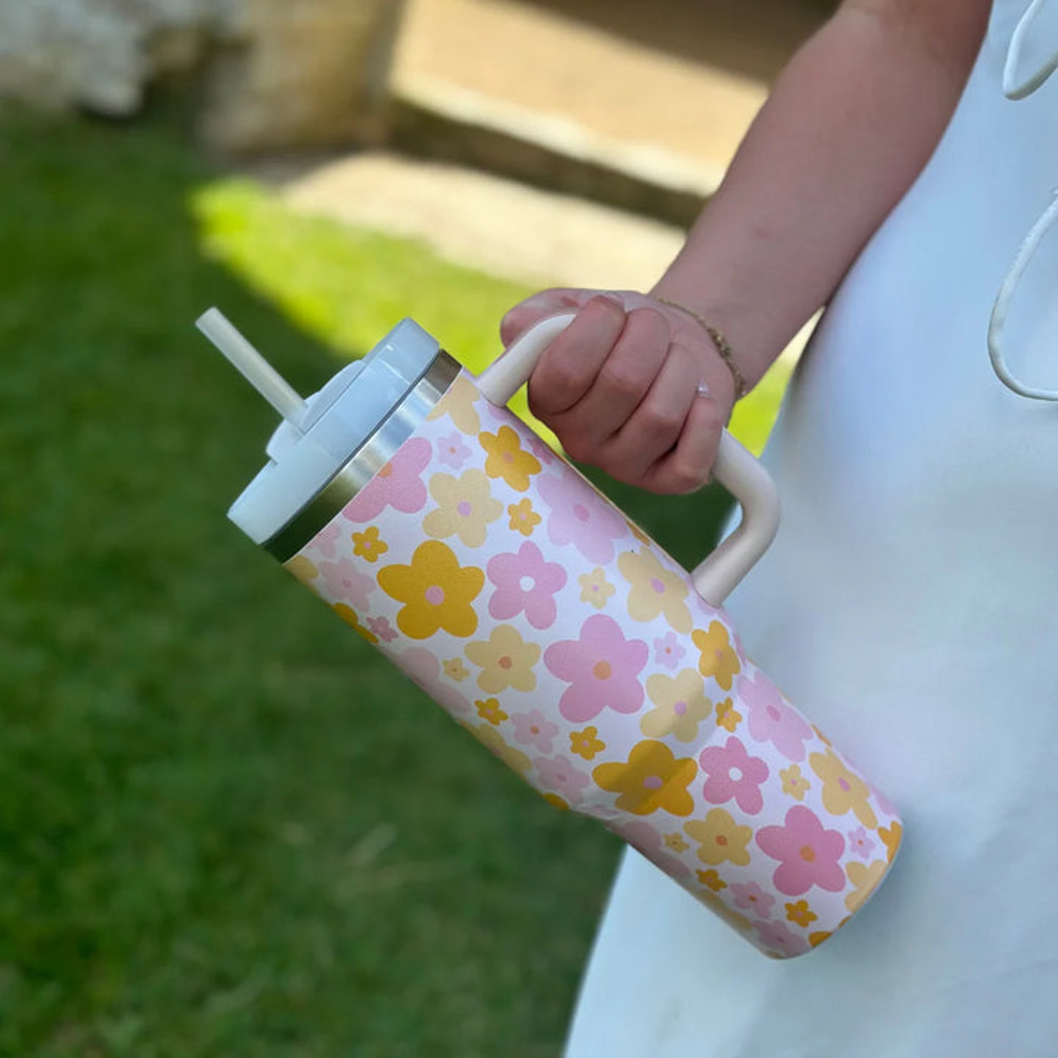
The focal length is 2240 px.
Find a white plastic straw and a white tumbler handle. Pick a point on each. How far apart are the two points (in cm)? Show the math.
White plastic straw: pixel (253, 366), depth: about 82.3 cm
White tumbler handle: pixel (725, 472), depth: about 83.5 cm
Offset in the image plane: about 17.9 cm
Depth offset = 83.5 - 82.3 = 1.2 cm
Total distance = sqrt(offset in the image plane^2 + depth offset^2) = sqrt(17.9^2 + 1.2^2) = 17.9 cm
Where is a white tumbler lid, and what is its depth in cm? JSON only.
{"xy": [319, 418], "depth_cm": 78.6}
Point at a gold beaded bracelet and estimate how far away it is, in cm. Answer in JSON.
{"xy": [717, 343], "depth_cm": 88.4}
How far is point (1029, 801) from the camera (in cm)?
83.3
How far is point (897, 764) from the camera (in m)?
0.873
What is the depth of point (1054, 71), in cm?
84.7
